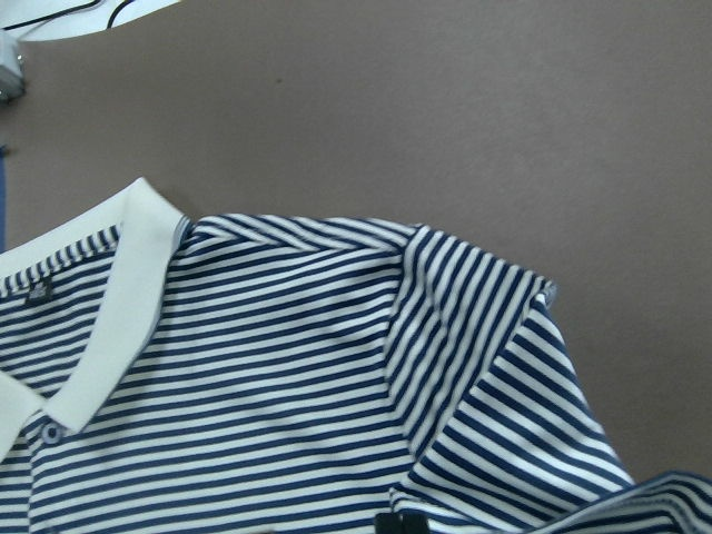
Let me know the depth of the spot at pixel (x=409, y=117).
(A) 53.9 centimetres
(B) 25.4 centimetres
B

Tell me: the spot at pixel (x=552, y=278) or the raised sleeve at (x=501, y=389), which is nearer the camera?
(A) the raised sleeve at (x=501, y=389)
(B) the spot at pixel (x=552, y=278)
A

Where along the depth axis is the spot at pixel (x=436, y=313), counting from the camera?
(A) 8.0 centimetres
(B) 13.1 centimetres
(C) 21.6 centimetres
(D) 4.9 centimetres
C

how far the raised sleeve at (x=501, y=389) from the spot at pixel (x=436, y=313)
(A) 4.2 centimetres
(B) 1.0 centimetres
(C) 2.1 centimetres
A

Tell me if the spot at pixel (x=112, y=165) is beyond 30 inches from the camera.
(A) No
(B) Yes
A

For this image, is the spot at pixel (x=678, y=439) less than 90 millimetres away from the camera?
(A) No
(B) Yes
A

